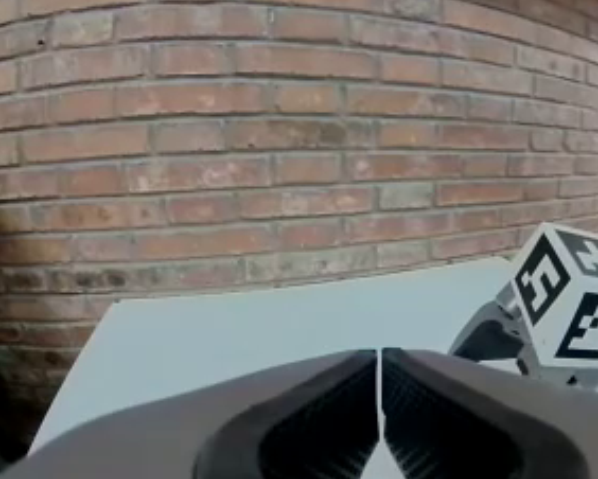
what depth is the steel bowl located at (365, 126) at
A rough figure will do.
No steel bowl visible

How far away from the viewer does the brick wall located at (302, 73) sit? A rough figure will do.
About 48 centimetres

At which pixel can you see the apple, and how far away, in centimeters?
Not in this picture

